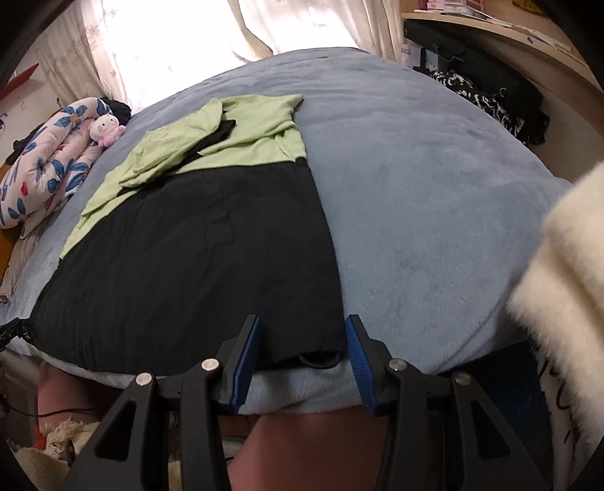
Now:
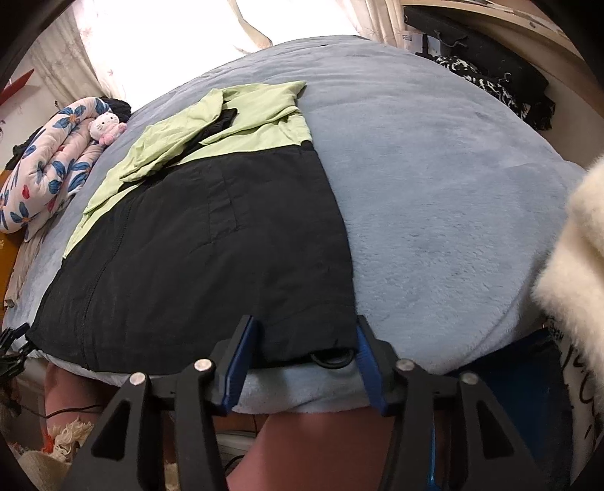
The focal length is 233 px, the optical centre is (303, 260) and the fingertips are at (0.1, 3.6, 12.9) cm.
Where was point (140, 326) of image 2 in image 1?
[139, 330]
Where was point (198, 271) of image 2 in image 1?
[196, 280]
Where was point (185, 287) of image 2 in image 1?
[184, 294]
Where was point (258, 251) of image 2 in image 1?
[252, 263]
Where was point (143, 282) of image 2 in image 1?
[143, 287]
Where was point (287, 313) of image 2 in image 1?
[279, 320]
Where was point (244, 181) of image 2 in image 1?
[241, 195]
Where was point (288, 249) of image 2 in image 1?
[280, 262]
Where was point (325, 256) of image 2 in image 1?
[314, 270]
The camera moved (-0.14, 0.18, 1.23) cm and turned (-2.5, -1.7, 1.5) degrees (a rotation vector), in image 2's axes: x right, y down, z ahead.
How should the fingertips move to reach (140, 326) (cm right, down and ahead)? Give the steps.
Match in image 1: (139, 330)
Lens distortion: too large to triangulate
Depth by eye ≈ 14.1 cm
Right of the camera ≈ -12.6 cm
Down from the camera ≈ 5.1 cm
From the fingertips = (right, down, depth) - fingertips = (-12.6, 5.1, 14.1) - (0.1, 3.6, 12.9) = (-12.7, 1.5, 1.2) cm
Between the fingers? no
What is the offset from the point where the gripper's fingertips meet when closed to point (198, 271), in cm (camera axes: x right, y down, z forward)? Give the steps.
Match in image 1: (196, 280)
Lens distortion: small
Without the rotation = (196, 280) rotated by (2.5, 1.7, -1.5) degrees = (205, 272)
Parallax in x = 205 - 198 = 7 px, too small to triangulate
Depth by eye ≈ 15.8 cm
Right of the camera ≈ -7.7 cm
Down from the camera ≈ 0.8 cm
From the fingertips = (right, down, depth) - fingertips = (-7.7, 0.8, 15.8) - (0.1, 3.6, 12.9) = (-7.8, -2.8, 2.9) cm
Between the fingers? no
